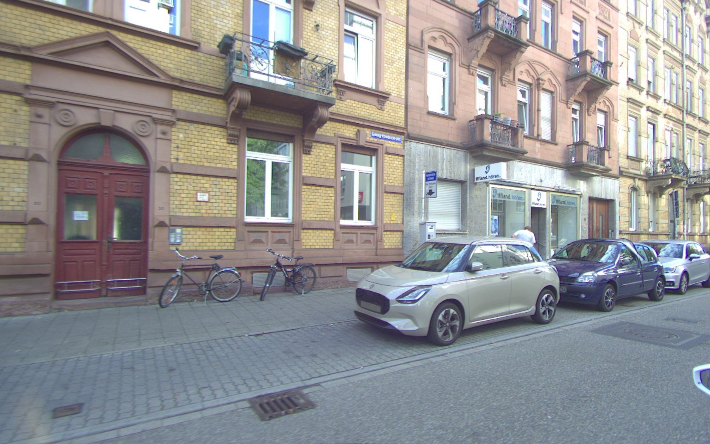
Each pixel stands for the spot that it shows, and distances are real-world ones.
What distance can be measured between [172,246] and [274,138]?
133 inches

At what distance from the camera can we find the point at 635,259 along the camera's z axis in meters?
8.33

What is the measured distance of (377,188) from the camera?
406 inches

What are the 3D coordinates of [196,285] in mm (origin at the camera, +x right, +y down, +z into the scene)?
(-3285, 1179, 7396)

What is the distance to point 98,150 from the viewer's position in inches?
282

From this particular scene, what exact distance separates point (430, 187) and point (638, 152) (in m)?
15.9

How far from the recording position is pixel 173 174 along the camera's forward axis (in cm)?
757

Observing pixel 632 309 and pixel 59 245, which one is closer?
pixel 59 245

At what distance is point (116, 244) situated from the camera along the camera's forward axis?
7.28 m

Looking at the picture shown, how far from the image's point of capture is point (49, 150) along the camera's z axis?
659 centimetres

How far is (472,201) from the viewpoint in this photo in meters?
12.4

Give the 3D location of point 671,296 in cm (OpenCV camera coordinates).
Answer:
(777, 170, 902)

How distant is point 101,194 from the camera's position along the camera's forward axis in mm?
7131

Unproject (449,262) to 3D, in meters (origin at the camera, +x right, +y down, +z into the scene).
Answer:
(1.83, 0.71, 7.20)

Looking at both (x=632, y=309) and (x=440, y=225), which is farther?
(x=440, y=225)

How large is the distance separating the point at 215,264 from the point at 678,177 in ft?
78.0

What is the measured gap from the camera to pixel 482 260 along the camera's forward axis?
642 centimetres

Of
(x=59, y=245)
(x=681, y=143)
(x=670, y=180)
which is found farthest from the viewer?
(x=681, y=143)

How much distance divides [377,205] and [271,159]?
3188 millimetres

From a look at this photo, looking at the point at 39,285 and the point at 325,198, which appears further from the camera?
the point at 325,198

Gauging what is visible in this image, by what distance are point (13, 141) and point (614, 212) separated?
21.9 m

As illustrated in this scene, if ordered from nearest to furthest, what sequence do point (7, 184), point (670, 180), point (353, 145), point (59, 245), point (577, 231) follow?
point (7, 184) → point (59, 245) → point (353, 145) → point (577, 231) → point (670, 180)

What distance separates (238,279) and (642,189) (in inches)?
853
